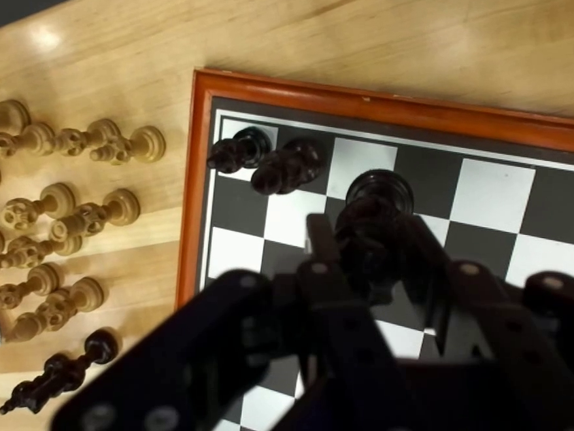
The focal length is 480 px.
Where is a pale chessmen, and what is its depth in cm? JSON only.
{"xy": [55, 204], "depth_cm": 39.9}
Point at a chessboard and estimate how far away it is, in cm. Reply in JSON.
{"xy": [531, 207], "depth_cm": 28.8}
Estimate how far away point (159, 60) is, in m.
0.359
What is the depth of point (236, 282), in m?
0.116
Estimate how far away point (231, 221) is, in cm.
34.8
